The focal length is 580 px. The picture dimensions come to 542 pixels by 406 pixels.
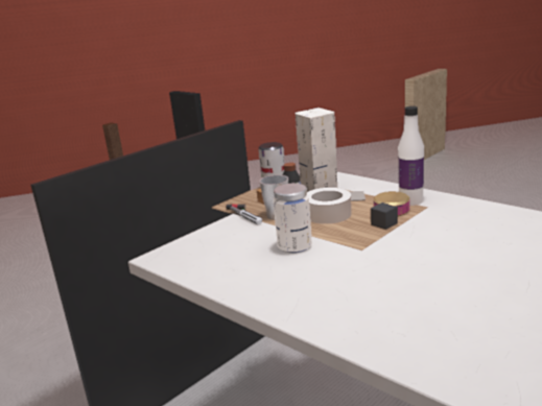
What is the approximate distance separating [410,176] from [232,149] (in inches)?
27.68

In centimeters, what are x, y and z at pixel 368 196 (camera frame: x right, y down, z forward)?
(24.6, -1.6, 146.6)

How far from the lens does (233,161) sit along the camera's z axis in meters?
1.90

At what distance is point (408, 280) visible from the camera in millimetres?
1057

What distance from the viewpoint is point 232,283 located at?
3.633 ft

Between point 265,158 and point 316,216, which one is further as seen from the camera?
point 265,158

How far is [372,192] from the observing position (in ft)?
4.89

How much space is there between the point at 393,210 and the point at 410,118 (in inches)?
8.79

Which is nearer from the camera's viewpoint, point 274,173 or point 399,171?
point 399,171

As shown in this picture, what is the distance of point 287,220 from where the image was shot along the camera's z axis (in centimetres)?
117.3

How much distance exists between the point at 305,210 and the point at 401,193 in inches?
12.19

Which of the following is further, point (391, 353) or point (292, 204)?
point (292, 204)

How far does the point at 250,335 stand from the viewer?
2124 millimetres

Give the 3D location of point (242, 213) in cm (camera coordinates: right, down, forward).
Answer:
(-6.8, 2.5, 139.8)

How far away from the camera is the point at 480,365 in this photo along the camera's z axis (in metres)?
0.81

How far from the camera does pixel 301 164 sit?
147.7cm

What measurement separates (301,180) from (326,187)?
7.3cm
